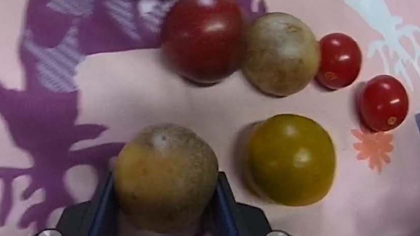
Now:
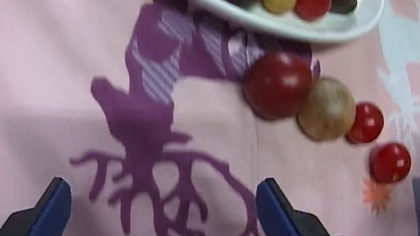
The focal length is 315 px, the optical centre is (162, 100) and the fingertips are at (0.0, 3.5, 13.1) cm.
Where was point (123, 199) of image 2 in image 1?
[38, 219]
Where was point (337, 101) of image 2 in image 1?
[288, 41]
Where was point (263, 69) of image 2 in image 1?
[177, 21]
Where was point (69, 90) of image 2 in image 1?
out of view
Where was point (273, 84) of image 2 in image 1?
[192, 37]
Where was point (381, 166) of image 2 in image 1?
[371, 109]
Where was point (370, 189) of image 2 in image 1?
[363, 141]
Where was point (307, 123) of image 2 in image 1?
[257, 76]
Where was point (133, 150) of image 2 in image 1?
[40, 158]
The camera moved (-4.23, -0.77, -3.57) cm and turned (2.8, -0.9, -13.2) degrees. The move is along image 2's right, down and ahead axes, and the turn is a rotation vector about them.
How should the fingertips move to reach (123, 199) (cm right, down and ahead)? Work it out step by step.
Same point in image 1: (38, 219)
Lens distortion: too large to triangulate
Depth ≈ 15.6 cm
Right of the camera ≈ -2.0 cm
Down from the camera ≈ 5.1 cm
Offset = (right, down, depth) - fingertips = (-2.0, 5.1, 15.6) - (0.0, 3.5, 13.1) = (-2.0, 1.6, 2.5) cm
Between the fingers? no
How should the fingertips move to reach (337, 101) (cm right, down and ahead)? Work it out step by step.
Same point in image 1: (288, 41)
Lens distortion: too large to triangulate
Depth ≈ 17.0 cm
Right of the camera ≈ 10.6 cm
Down from the camera ≈ 0.1 cm
Offset = (right, down, depth) - fingertips = (10.6, 0.1, 17.0) - (0.0, 3.5, 13.1) = (10.6, -3.4, 3.9) cm
Between the fingers? no
